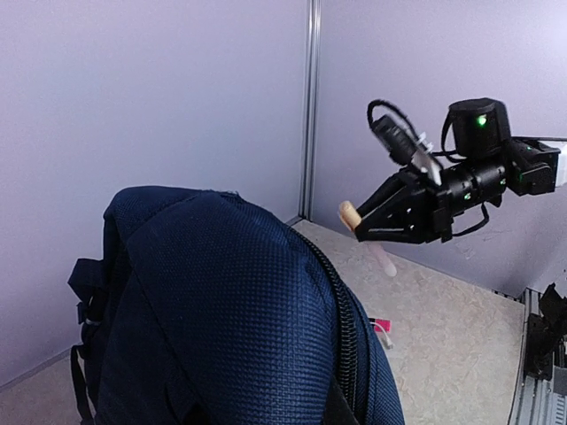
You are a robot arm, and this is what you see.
- Guess how far point (482, 66) is from the lens. I need it in cm.
- Roughly 56.9 centimetres.
- How long would a straight line from point (407, 288) to point (385, 144) be (cm)?
- Roughly 48.9 centimetres.
- Camera distance of point (407, 288) (cm)?
- Roughly 69.3 centimetres.
- Find the depth of point (240, 273). I need it in cm.
- Roughly 6.9 centimetres.
- How far away does point (385, 144) sit from the point where this was shot (cm)?
- Roughly 31.7 centimetres.
- What's the distance to point (39, 157) from the camera position (cm)?
- Roughly 38.2 centimetres.
- Is point (466, 390) farther from the camera than point (382, 298)?
- No.
